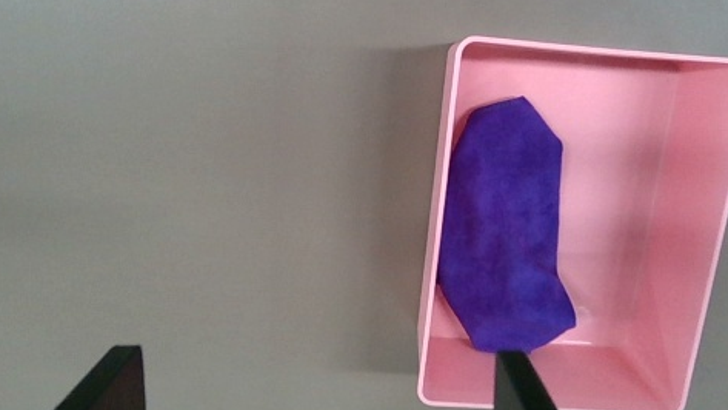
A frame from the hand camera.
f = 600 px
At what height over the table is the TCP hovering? 41.0 centimetres
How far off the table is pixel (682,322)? 7.5 centimetres
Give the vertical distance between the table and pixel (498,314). 3.7 centimetres
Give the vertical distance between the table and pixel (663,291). 3.9 centimetres
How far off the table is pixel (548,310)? 4.8 centimetres
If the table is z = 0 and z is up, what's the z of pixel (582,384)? 6.2 centimetres
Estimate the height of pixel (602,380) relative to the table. 5.3 centimetres
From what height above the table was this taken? 55.5 centimetres
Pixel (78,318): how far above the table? 0.0 centimetres
